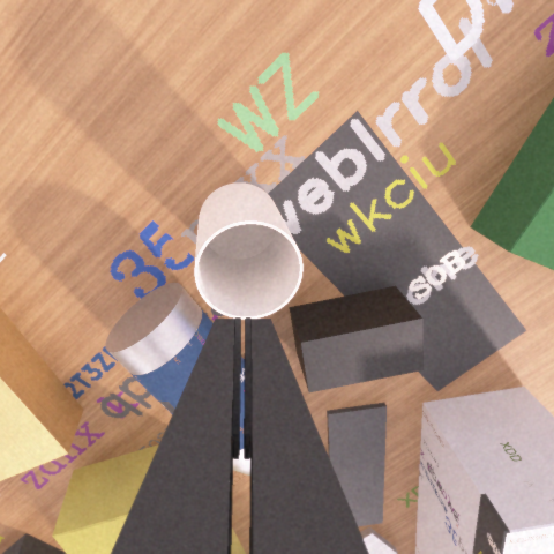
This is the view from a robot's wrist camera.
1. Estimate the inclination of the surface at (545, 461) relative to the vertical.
0°
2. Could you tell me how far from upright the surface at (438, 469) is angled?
0°
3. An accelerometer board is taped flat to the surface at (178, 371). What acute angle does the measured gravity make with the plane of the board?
78°
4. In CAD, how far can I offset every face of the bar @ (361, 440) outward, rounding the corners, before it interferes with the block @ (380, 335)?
2 inches
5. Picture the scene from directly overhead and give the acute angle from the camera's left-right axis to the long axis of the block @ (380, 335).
9°
